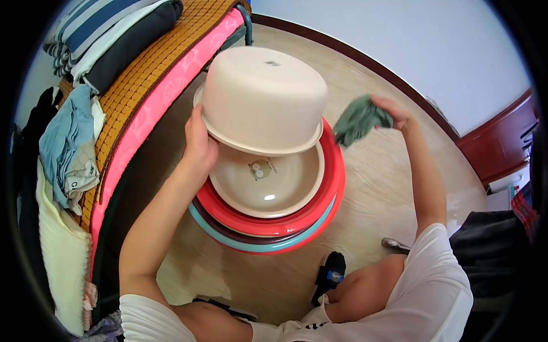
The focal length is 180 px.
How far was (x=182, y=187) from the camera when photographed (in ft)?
0.857

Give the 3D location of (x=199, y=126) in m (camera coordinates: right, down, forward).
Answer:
(-0.142, -0.081, 0.291)

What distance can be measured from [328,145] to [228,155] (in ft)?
1.095

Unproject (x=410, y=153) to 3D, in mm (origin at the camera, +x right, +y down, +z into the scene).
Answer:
(342, -43, 353)

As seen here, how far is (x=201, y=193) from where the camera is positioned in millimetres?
412

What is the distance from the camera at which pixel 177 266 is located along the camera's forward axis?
595 millimetres

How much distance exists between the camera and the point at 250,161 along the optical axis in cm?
59.9

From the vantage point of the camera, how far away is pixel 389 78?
3.363ft

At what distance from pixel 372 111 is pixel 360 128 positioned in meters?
0.058

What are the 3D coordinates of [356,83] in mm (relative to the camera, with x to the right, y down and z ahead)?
(531, -588, 994)

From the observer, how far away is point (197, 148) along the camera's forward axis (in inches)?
10.98

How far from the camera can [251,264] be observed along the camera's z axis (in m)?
0.634

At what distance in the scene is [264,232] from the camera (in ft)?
1.262

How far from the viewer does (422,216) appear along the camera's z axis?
0.937 ft

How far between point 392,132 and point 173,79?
1.119m
